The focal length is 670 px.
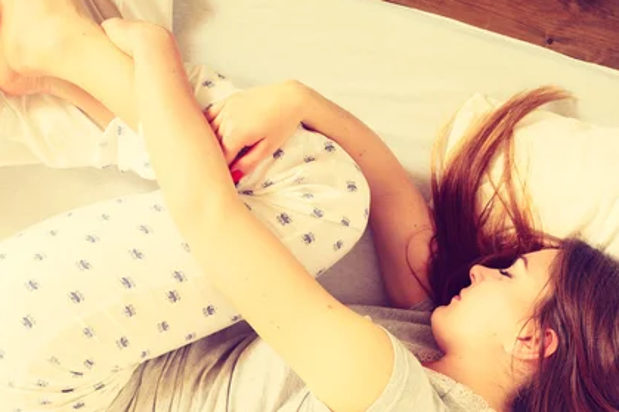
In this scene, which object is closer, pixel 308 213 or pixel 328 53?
pixel 308 213

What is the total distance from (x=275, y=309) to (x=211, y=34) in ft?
1.47

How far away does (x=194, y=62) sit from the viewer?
93 cm

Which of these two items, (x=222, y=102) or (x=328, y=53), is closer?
(x=222, y=102)

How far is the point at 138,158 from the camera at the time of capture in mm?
785

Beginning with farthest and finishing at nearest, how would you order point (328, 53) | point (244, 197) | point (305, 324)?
point (328, 53), point (244, 197), point (305, 324)

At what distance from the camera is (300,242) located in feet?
2.50

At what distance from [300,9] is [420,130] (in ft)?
0.79

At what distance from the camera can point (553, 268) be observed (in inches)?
29.4

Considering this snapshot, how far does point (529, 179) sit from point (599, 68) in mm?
271

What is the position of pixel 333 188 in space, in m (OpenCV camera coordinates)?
(0.03, -0.02, 0.78)

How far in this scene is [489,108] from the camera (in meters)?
0.93

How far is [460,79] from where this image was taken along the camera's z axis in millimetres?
982

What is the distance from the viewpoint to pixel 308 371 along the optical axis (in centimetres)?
65

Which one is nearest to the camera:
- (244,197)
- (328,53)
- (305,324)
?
(305,324)

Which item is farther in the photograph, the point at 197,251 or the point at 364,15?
the point at 364,15

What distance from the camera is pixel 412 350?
0.79 meters

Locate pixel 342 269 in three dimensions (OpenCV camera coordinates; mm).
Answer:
(45, 88, 927)

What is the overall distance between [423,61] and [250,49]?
0.25 m

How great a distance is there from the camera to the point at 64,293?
0.69 m

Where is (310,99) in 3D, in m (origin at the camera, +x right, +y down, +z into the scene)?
(0.00, -0.13, 0.81)

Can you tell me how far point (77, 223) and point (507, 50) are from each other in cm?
65

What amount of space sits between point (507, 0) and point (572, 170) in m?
0.36
